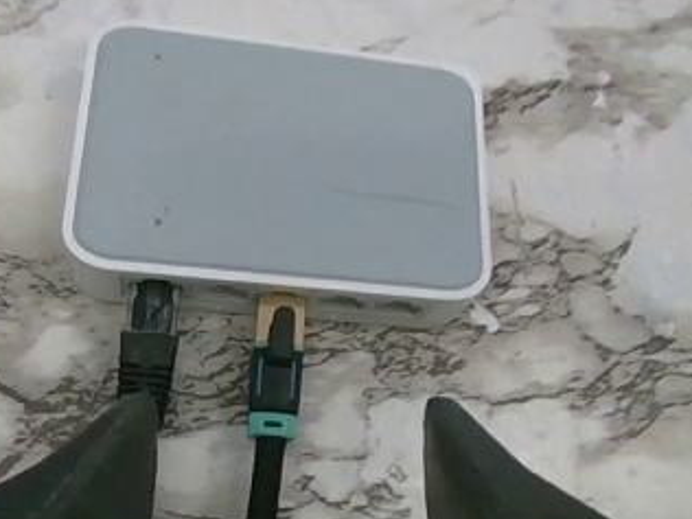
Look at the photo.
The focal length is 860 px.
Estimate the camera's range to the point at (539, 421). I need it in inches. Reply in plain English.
The camera is 9 in from the point at (539, 421).
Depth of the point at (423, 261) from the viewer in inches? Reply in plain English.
Maybe 8 in.
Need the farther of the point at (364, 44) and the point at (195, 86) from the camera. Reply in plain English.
The point at (364, 44) is farther.
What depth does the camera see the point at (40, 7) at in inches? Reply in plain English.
10 in from the camera.
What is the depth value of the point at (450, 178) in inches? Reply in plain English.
9 in.
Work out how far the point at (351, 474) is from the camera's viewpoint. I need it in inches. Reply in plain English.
8 in, roughly.
